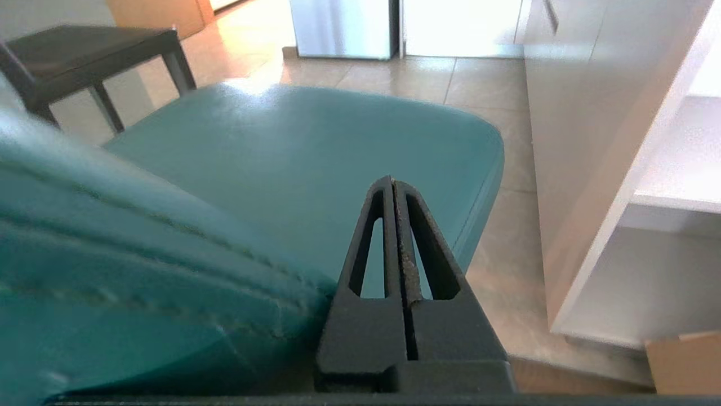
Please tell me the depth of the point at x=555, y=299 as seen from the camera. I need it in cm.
73.8 cm
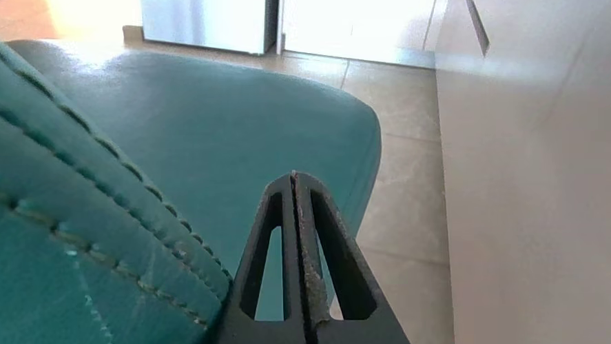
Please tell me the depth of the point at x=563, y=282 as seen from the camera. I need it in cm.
50.9 cm
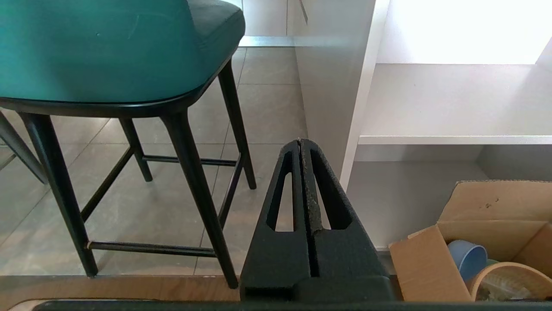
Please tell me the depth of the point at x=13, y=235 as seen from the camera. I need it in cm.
85.8 cm
